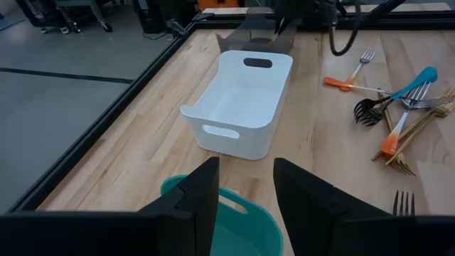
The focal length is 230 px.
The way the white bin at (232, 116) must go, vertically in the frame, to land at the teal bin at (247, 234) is down.
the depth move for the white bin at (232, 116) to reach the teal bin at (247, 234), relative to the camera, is closer
